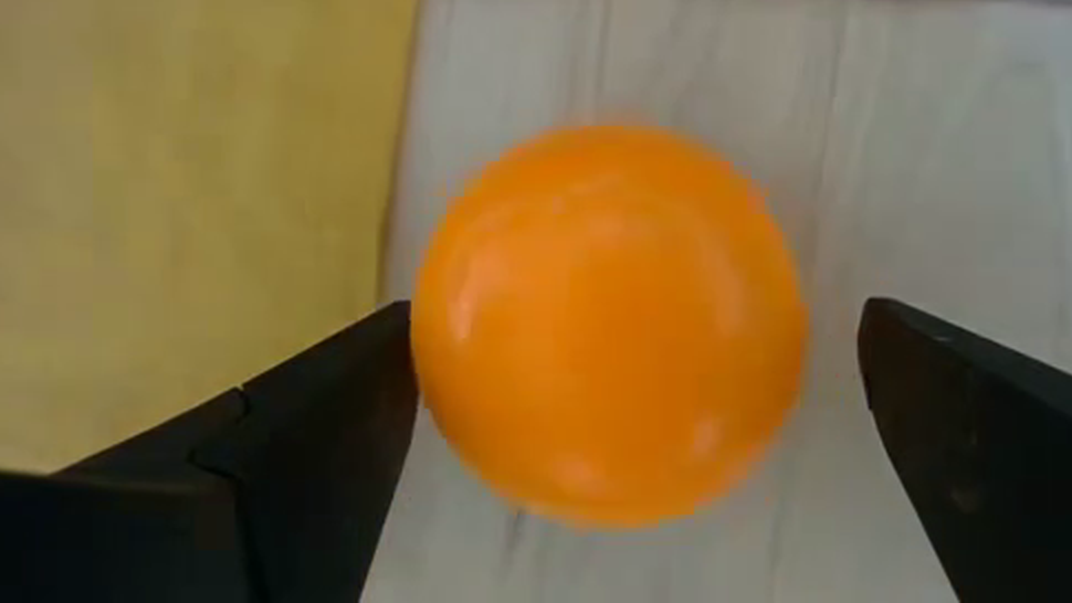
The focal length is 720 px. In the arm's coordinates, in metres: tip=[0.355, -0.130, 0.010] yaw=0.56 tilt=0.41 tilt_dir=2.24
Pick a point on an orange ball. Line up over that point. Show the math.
Orange ball: at (606, 328)
Going straight down, the gripper lands at: (625, 337)
Gap right in the picture ≈ -0.002 m
Gap up in the picture ≈ 0.004 m
Picture right, in the arm's axes = (cos(yaw), sin(yaw)) = (cos(0.56), sin(0.56)) = (0.847, 0.531)
Picture up, in the arm's axes = (-sin(yaw), cos(yaw)) = (-0.531, 0.847)
Move = gap right * picture right + gap up * picture up = -0.002 * (0.847, 0.531) + 0.004 * (-0.531, 0.847) = (-0.004, 0.002) m
New position = tip + move = (0.355, -0.130) + (-0.004, 0.002) = (0.351, -0.128) m
Distance to move = sqrt((-0.004)^2 + 0.002^2) = 0.004 m
Already lined up (within 0.02 m)? 0.004 < 0.02, so yes
